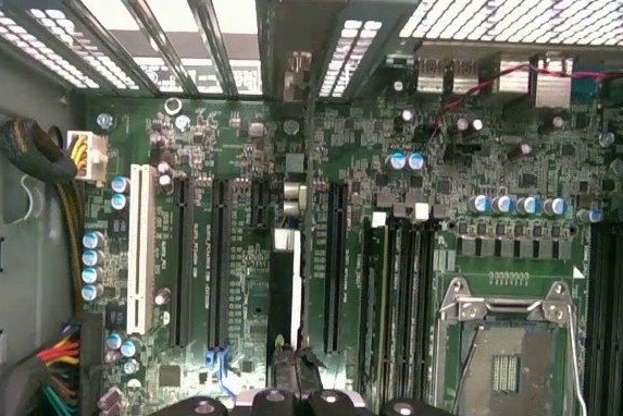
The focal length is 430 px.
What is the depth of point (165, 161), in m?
0.228
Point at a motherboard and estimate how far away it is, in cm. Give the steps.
Location: (435, 255)
Opposite edges: (86, 266), (586, 278)
Span in pixels = sqrt((586 - 86)**2 + (278 - 266)**2) = 500 px
True span ~ 27.0 cm
Distance = focal length * true span / span in pixels = 430 * 27.0 / 500 = 23.2 cm
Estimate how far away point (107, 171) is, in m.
0.228
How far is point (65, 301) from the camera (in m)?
0.224
